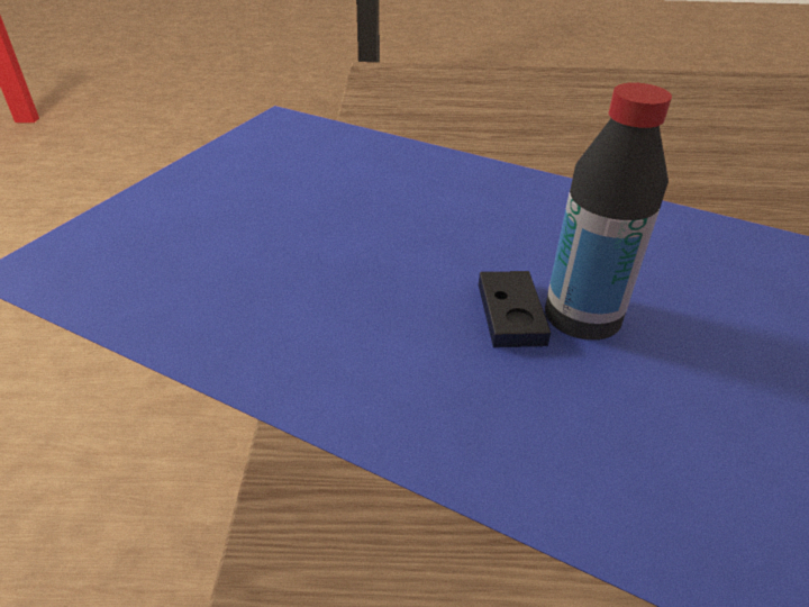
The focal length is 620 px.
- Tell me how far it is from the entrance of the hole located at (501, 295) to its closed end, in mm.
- 7 mm.
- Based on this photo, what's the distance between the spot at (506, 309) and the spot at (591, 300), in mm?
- 56 mm.
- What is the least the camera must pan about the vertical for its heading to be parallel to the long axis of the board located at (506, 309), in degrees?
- 4 degrees.
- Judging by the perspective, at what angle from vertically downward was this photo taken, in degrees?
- 50 degrees.
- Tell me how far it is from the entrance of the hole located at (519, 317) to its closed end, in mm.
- 3 mm.
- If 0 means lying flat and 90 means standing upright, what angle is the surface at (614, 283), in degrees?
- 90 degrees.
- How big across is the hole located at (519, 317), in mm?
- 18 mm.
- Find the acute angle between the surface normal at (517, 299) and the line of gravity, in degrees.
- 0 degrees.
